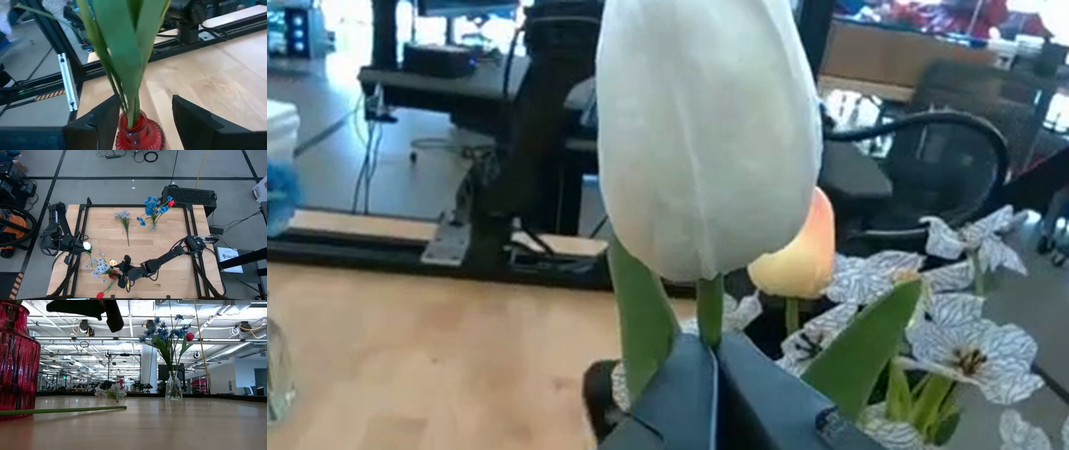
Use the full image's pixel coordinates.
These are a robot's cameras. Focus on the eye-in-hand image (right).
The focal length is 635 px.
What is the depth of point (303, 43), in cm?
479.0
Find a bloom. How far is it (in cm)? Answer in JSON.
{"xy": [707, 121], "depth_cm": 9.7}
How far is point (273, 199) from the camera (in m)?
0.386
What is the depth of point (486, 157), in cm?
79.3
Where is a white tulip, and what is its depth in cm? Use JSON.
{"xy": [700, 82], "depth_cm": 9.6}
